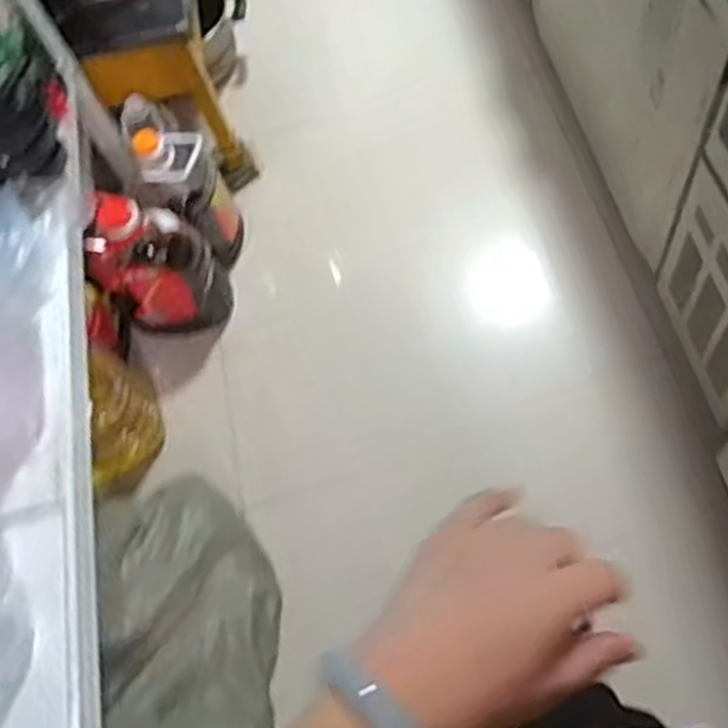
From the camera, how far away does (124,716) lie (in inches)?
48.50

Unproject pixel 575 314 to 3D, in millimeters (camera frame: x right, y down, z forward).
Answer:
(460, -107, 1666)

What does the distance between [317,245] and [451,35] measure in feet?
2.255

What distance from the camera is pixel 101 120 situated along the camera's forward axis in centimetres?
149.4

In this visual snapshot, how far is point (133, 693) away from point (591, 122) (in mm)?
1198

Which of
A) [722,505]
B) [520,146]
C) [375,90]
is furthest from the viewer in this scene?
[375,90]

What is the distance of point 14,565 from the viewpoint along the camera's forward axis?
100.4cm

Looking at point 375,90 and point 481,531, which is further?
point 375,90

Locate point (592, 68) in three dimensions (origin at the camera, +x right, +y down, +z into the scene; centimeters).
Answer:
(43.1, -56.2, 138.4)

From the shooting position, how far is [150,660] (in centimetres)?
128.5

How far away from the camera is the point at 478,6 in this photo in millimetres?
2005

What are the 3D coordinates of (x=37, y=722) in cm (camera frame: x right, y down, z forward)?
(-30.6, 33.7, 93.5)

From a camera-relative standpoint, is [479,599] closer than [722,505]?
Yes

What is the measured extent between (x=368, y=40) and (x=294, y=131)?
0.364m

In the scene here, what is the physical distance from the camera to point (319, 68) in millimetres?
2145

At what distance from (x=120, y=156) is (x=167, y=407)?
0.476 m

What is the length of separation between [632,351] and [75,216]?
40.08 inches

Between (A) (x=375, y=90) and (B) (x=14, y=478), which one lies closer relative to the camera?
(B) (x=14, y=478)

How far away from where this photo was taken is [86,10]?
4.603ft

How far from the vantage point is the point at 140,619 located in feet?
4.310

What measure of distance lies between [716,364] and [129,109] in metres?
1.132

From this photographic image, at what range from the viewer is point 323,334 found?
201.3 centimetres

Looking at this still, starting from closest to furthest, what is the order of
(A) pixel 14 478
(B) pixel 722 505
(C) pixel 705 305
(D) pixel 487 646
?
(D) pixel 487 646
(A) pixel 14 478
(C) pixel 705 305
(B) pixel 722 505
